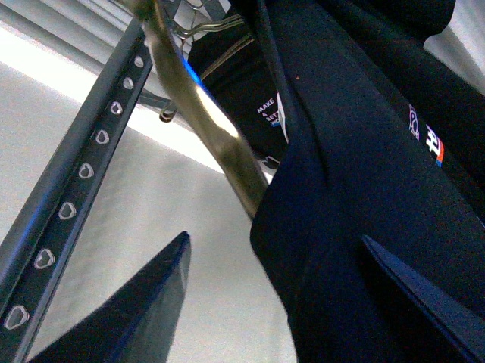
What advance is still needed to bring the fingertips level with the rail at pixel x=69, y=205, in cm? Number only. 22.2
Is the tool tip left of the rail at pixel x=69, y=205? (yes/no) no
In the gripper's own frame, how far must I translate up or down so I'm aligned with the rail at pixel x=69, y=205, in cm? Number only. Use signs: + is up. -13.4
